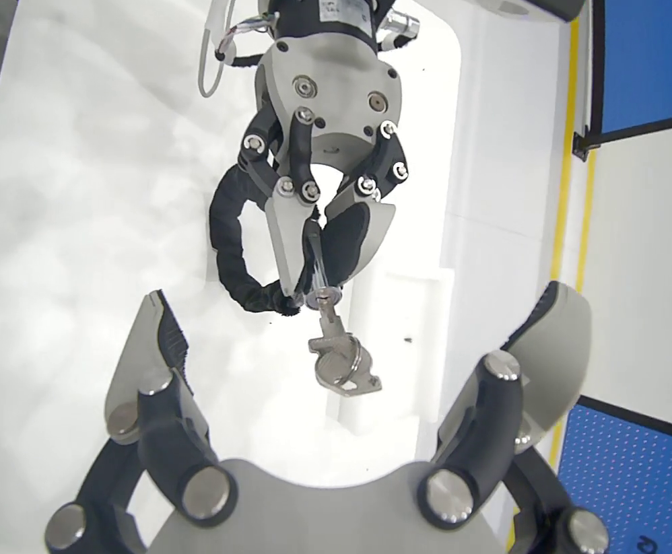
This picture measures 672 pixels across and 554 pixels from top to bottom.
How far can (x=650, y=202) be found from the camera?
171.4 cm

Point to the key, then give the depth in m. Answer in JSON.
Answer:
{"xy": [345, 364], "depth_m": 0.127}

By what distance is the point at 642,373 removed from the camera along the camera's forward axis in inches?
64.95

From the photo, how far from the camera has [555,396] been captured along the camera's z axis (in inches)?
2.91

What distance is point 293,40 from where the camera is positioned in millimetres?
154

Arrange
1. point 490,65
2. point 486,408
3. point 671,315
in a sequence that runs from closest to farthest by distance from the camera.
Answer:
1. point 486,408
2. point 490,65
3. point 671,315

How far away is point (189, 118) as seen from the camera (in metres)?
0.361

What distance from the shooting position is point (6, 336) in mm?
298

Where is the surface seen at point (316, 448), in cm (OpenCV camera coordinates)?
(-3.2, 25.3, 46.8)

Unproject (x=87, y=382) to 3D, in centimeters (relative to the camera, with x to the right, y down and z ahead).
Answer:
(-26.5, 11.2, 33.5)

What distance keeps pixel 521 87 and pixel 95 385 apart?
2.068 meters

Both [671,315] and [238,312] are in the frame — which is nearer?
[238,312]

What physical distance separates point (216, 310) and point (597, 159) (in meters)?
2.603

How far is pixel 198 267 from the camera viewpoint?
1.247 ft

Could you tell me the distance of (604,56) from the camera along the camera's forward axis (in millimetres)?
1826

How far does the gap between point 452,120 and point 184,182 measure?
0.448 metres

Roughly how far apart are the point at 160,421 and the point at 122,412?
0.014 meters
